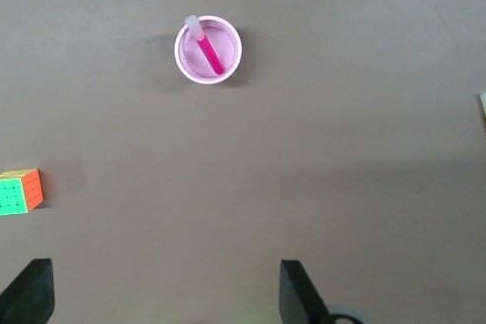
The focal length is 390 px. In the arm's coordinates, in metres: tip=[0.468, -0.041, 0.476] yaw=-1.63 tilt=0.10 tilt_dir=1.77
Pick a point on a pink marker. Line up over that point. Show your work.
Pink marker: pixel (195, 29)
Spot straight below the gripper: (213, 143)
Offset right in the image ≈ -0.017 m
Offset up in the image ≈ 0.166 m
Image right, in the arm's axes = (cos(yaw), sin(yaw)) = (cos(-1.63), sin(-1.63)) = (-0.059, -0.998)
Image up, in the arm's axes = (-sin(yaw), cos(yaw)) = (0.998, -0.059)
Move = offset right × image right + offset up × image up = -0.017 × (-0.059, -0.998) + 0.166 × (0.998, -0.059) = (0.167, 0.007) m
Target = tip + move = (0.468, -0.041) + (0.167, 0.007) = (0.635, -0.034) m
Length of the move = √(0.167² + 0.007²) = 0.167 m
Lined up before the move (within 0.02 m)? 0.167 ≥ 0.02, so no
